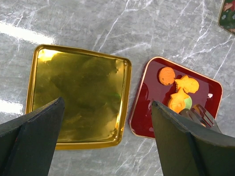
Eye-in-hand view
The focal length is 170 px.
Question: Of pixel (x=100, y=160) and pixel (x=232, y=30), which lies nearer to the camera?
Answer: pixel (x=100, y=160)

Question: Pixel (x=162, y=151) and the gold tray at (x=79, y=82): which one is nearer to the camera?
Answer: That would be pixel (x=162, y=151).

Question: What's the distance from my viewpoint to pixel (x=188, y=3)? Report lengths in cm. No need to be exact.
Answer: That's 39 cm.

